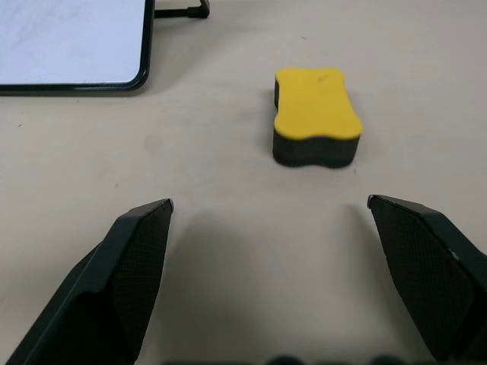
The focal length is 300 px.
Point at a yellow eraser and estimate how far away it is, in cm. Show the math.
Position in the image: (316, 123)
Edges: (276, 116), (358, 118)
Span in the image = √((358 - 276)² + (118 - 116)²) = 82 px
Physical span ≈ 3.3 cm
Distance = focal length × physical span / span in the image = 300 × 3.3 / 82 = 12.1 cm
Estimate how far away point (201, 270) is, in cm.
9.8
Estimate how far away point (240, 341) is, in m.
0.084
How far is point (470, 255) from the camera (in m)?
0.063
